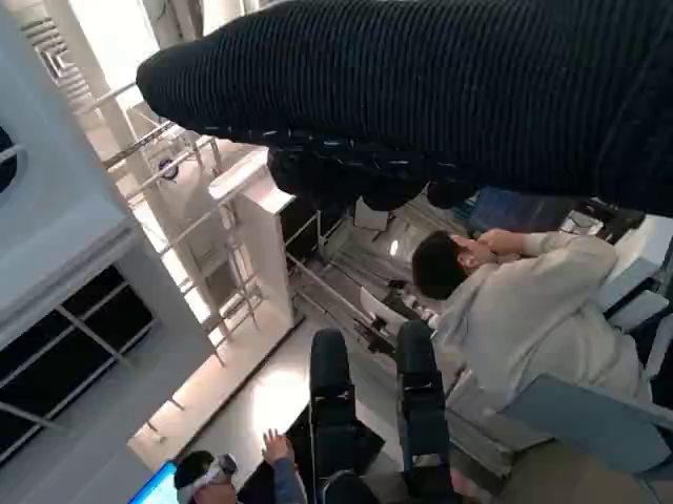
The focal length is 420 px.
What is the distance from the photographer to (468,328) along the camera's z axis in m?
1.133

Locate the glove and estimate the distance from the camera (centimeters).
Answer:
(421, 95), 7.1 centimeters

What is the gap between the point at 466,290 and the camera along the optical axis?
3.678 feet

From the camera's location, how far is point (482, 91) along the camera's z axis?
0.068m

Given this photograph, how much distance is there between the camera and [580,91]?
61mm

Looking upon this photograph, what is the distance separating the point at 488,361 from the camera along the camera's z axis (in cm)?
111.1
